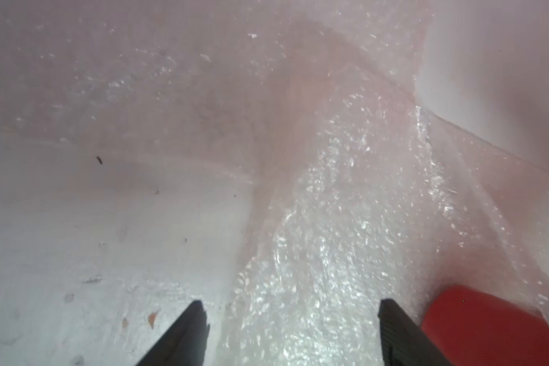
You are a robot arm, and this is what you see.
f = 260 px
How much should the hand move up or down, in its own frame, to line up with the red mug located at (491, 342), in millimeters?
Down: 75 mm.
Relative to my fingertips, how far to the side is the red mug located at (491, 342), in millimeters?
Right: 125 mm.
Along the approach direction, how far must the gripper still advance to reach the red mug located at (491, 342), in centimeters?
3.6 cm.
